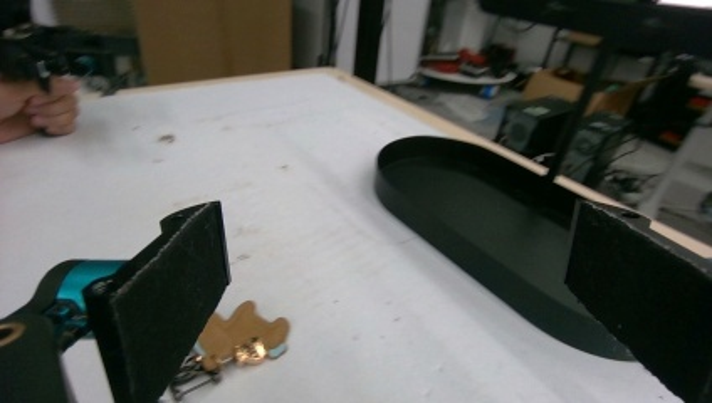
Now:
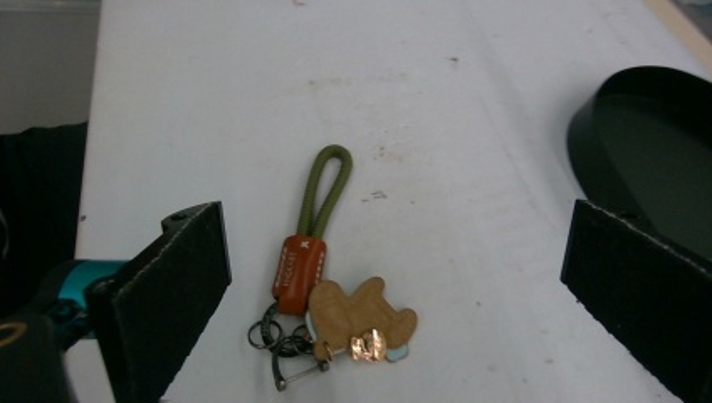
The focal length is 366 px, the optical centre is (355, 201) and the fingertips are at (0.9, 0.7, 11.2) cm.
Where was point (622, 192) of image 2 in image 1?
[422, 212]
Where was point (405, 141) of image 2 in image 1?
[257, 221]
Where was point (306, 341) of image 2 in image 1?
[197, 362]
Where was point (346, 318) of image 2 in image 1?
[228, 335]
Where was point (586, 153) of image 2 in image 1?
[391, 195]
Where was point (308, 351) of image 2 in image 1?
[198, 368]
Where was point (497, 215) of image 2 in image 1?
[336, 245]
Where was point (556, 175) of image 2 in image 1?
[373, 212]
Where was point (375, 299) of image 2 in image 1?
[249, 317]
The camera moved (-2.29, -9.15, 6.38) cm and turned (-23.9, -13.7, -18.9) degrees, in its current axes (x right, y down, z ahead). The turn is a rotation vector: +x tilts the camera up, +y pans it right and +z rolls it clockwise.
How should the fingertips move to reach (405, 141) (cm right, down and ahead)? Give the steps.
In image 1: (257, 221)
Lens distortion: small
Corrected for the turn = (257, 221) rotated by (23.9, 13.7, 18.9) degrees = (367, 46)
Disparity in y = 46 - 141 = -95 px
Pixels from centre = 46 - 201 = -155 px
Depth = (focal length * move down - pixels from centre * move ahead) / disparity = (366 * (-9.15) - (-155) * 6.38) / (-95) = (-3348.9 - (-988.9)) / (-95) = -2360 / (-95) = 24.8 cm
Right of the camera = (x - centre x) * depth / focal length = (405 - 355) * 24.8 / 366 = 3.4 cm
Down from the camera = (y - centre y) * depth / focal length = (141 - 201) * 24.8 / 366 = -4.1 cm
Offset = (right, down, depth) - fingertips = (3.4, -4.1, 24.8) - (0.9, 0.7, 11.2) = (2.5, -4.8, 13.6) cm
Between the fingers? no
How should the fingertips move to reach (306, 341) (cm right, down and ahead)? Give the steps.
In image 1: (197, 362)
Lens distortion: small
Corrected for the turn = (197, 362) rotated by (23.9, 13.7, 18.9) degrees = (285, 159)
Disparity in y = 159 - 341 = -182 px
Pixels from centre = 159 - 201 = -42 px
Depth = (focal length * move down - pixels from centre * move ahead) / disparity = (366 * (-9.15) - (-42) * 6.38) / (-182) = (-3348.9 - (-267.96)) / (-182) = -3080.94 / (-182) = 16.9 cm
Right of the camera = (x - centre x) * depth / focal length = (306 - 355) * 16.9 / 366 = -2.3 cm
Down from the camera = (y - centre y) * depth / focal length = (341 - 201) * 16.9 / 366 = 6.5 cm
Offset = (right, down, depth) - fingertips = (-2.3, 6.5, 16.9) - (0.9, 0.7, 11.2) = (-3.2, 5.8, 5.7) cm
Between the fingers? no
